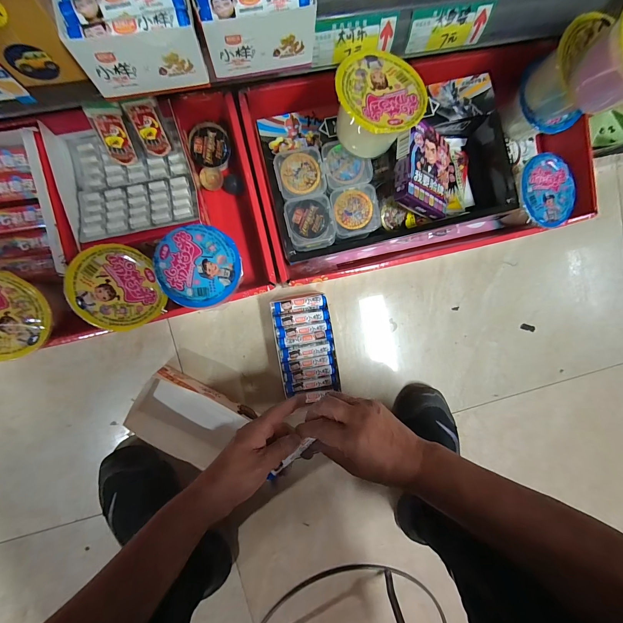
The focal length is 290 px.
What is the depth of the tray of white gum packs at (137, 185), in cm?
32.7
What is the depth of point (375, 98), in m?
0.281
